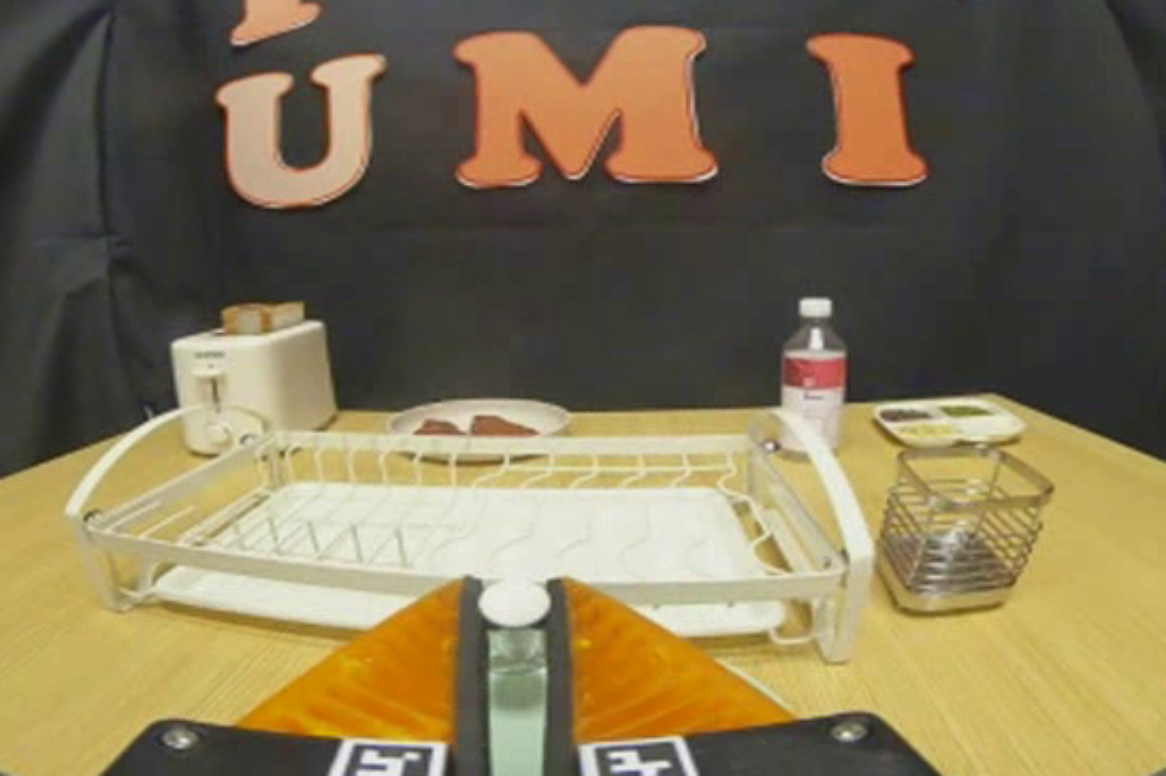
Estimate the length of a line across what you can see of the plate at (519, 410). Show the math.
Physical size ~ 20.8 cm
Edge pixels: (386, 429), (568, 429)
Apparent size = 568 - 386 = 182 px
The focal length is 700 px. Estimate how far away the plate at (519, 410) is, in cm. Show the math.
Distance = focal length * physical size / apparent size = 700 * 20.8 / 182 = 80.0 cm
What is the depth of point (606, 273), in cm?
86.5
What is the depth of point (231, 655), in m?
0.320
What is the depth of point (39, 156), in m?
0.912
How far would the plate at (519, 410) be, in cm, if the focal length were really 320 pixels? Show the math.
Distance = focal length * physical size / apparent size = 320 * 20.8 / 182 = 36.6 cm
